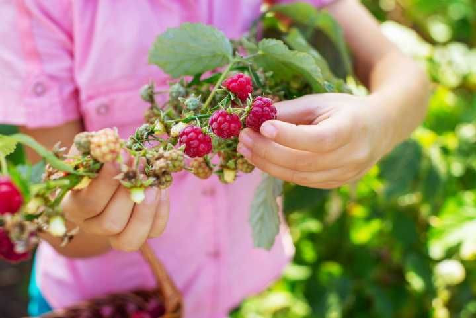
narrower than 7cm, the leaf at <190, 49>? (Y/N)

Y

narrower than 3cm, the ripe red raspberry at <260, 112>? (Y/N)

Y

